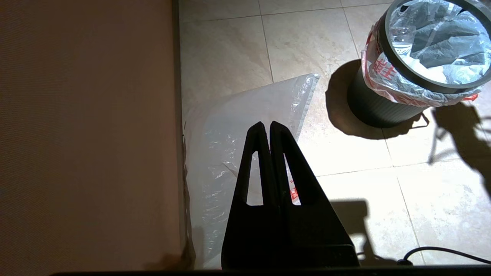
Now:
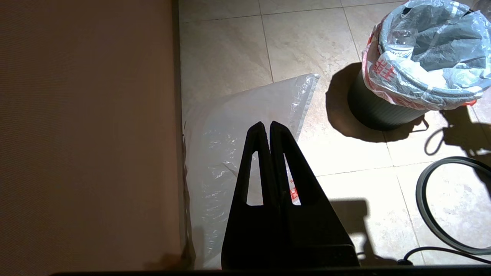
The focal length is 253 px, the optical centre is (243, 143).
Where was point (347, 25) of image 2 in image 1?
[347, 26]
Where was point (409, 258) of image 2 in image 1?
[408, 258]
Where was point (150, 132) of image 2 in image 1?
[151, 132]
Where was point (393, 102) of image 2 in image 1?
[395, 100]
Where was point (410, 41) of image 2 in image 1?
[408, 38]
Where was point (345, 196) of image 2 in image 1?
[345, 196]
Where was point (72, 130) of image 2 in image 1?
[73, 130]
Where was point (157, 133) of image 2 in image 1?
[157, 134]
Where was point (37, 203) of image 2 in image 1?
[38, 202]
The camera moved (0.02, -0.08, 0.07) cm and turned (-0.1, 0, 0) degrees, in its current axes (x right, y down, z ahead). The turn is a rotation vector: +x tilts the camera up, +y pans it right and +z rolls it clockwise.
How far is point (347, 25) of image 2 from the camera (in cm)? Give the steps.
In image 1: (347, 26)
Lens distortion: small
Corrected for the turn = (347, 26) rotated by (0.1, 0, 0) degrees = (347, 25)
Parallax in x = 347 - 347 = 0 px, too small to triangulate
Depth ≈ 93.3 cm
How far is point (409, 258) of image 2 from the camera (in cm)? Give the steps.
In image 1: (408, 258)
Lens distortion: small
Corrected for the turn = (408, 258) rotated by (0.1, 0, 0) degrees = (408, 257)
Parallax in x = 408 - 409 = -1 px, too small to triangulate
Depth ≈ 64.9 cm
